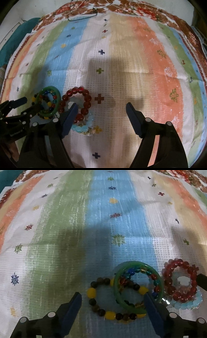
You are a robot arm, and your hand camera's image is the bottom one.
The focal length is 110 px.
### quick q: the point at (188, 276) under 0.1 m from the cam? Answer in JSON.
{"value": false}

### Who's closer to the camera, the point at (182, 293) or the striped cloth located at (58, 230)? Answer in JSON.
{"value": "point at (182, 293)"}

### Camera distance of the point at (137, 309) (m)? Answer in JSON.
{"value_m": 0.114}

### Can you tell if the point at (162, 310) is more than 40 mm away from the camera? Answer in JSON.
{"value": true}

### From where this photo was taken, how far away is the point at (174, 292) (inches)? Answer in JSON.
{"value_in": 4.6}

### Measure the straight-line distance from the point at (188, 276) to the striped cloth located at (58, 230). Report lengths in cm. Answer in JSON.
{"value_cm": 23.8}

